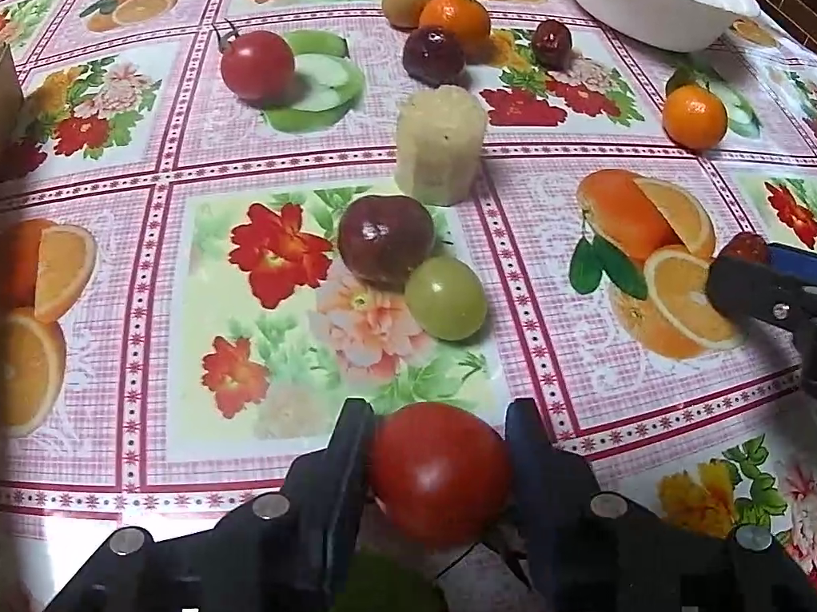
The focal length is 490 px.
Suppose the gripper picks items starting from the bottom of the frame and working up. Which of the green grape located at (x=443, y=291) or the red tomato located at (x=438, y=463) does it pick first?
the red tomato
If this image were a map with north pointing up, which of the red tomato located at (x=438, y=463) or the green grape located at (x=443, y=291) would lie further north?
the green grape
